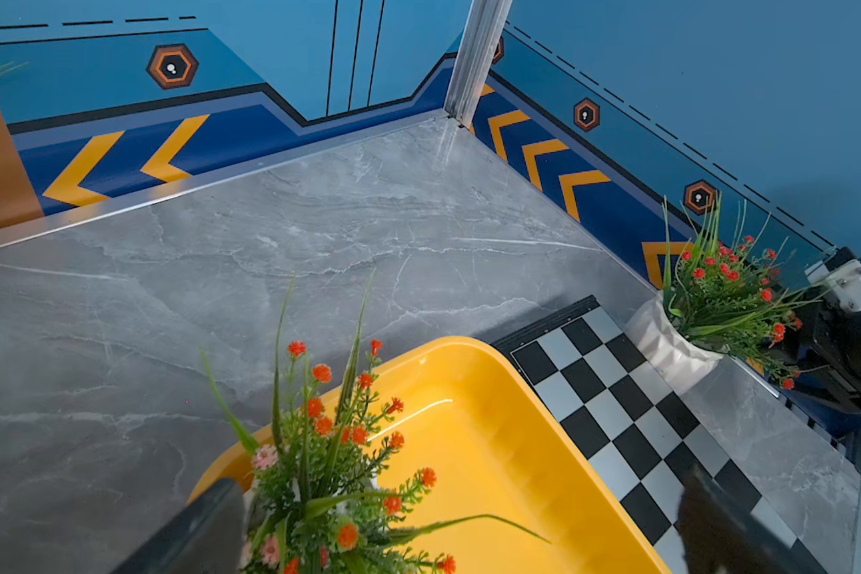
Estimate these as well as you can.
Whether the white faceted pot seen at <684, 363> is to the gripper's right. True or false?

True.

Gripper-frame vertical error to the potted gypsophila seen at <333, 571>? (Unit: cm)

10.8 cm down.

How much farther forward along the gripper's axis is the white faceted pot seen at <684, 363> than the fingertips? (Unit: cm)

About 29.7 cm.

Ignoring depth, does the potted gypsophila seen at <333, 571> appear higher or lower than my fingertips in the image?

Lower.

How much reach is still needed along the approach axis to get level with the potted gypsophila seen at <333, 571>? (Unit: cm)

About 4.6 cm.

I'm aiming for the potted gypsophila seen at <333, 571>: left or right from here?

Left.

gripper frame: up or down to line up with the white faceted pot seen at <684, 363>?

Down.

